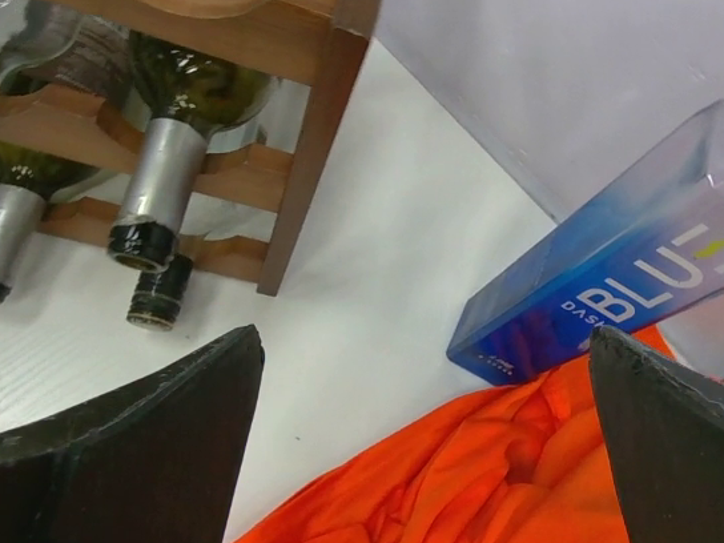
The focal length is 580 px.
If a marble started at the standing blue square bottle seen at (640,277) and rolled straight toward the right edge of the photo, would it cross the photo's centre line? no
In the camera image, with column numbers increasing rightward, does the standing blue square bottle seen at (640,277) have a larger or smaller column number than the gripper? larger
